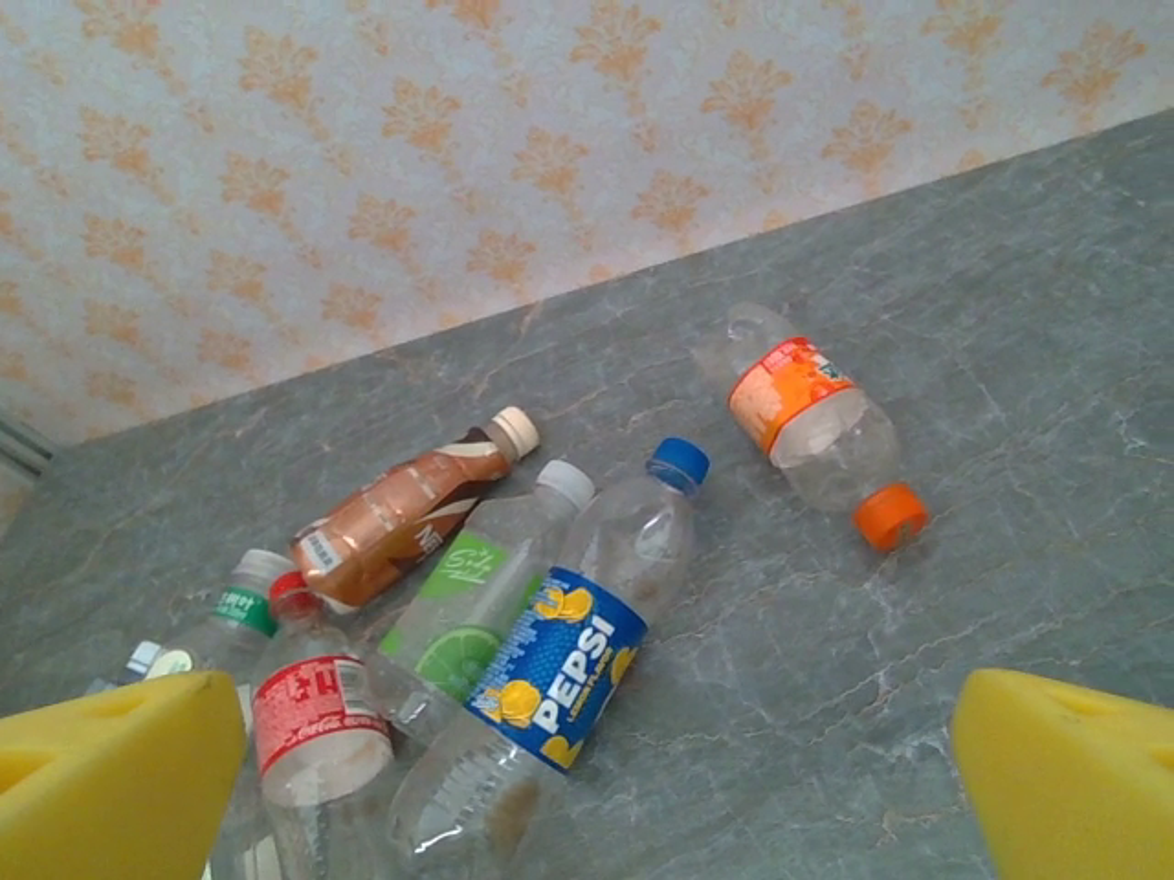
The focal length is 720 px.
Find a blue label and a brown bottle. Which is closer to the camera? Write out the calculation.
Blue label: pixel (553, 677), depth ≈ 31.4 cm
Brown bottle: pixel (380, 532), depth ≈ 41.5 cm
Comparison: 31.4 < 41.5
Closer: blue label
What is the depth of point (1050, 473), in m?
0.34
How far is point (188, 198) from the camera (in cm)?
54.1
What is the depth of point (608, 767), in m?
0.34
